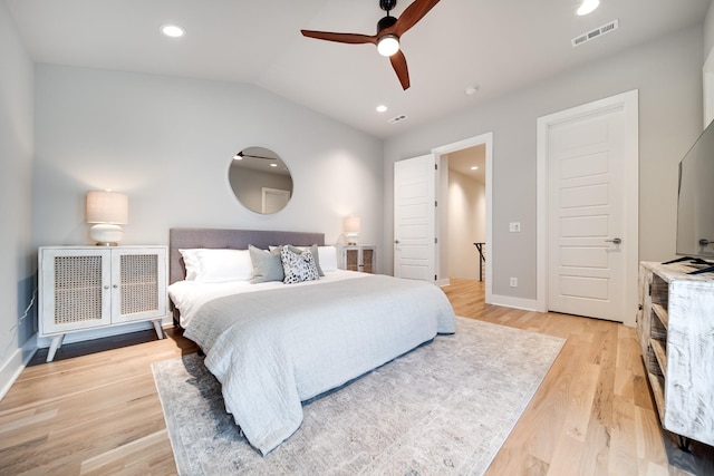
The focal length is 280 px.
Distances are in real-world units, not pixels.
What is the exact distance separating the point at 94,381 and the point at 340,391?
64.3 inches

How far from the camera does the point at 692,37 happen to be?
8.26 ft

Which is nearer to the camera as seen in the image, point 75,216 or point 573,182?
point 75,216

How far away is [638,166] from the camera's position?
277 cm

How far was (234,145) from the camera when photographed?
3396 millimetres

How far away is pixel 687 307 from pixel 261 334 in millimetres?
1875

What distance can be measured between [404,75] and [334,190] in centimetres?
219

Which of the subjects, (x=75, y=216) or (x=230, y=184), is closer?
(x=75, y=216)

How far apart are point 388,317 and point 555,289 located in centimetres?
259

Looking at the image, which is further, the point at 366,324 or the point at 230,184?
the point at 230,184

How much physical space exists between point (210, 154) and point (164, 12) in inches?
53.5

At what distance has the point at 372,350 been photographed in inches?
72.8

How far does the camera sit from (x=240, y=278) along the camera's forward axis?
280 cm

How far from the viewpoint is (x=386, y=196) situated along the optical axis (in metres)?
5.30

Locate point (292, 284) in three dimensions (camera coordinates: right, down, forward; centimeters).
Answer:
(-60, 44, 259)

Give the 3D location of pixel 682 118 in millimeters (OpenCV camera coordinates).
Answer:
(3013, -1106, 2562)

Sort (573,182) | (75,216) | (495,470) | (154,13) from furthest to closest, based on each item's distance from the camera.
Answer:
(573,182), (75,216), (154,13), (495,470)

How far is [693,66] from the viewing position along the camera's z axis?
2518mm

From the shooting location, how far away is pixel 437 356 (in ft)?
7.06

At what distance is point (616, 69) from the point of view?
2908 mm

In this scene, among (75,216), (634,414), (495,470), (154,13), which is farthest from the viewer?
(75,216)

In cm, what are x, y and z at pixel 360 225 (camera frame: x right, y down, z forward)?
(7, -22, 488)

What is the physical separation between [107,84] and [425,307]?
362 centimetres
